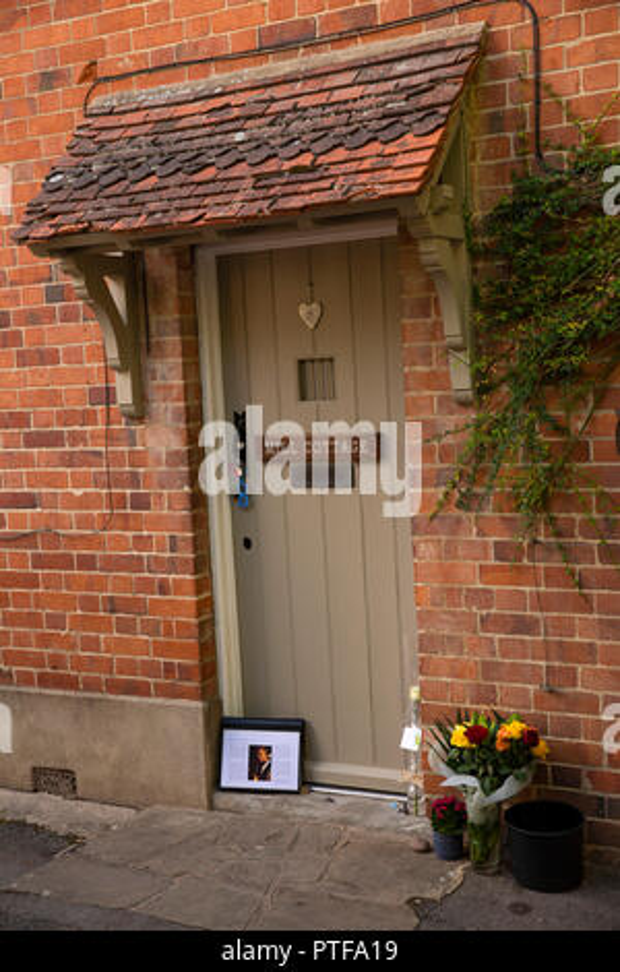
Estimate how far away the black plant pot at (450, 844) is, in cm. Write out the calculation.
Edges: (432, 846), (464, 846)
Physical size ≈ 13.3 cm
Size in the image = 464 − 432 = 32 px
Focal length ≈ 1130 px
Depth = focal length × physical size ÷ size in the image = 1130 × 13.3 ÷ 32 = 469.7 cm
